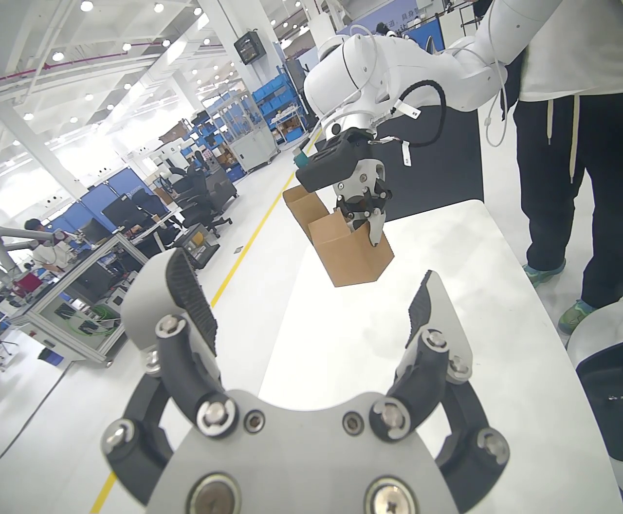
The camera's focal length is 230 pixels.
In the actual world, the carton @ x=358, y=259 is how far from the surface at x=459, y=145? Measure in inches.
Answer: The distance is about 43.7 in.
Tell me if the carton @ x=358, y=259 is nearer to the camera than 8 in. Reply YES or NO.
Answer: NO
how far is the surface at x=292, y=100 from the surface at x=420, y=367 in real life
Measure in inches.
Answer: I get 305.9 in.
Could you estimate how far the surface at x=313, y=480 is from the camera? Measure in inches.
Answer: It's 2.0 in away.
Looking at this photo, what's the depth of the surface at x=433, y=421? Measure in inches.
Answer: It's 14.4 in away.
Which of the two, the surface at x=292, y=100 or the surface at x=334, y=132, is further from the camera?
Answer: Farther: the surface at x=292, y=100
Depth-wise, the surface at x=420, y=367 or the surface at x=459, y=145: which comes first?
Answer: The surface at x=420, y=367 is closer to the camera.
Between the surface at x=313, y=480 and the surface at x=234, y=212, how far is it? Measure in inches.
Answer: Around 174.3 in.
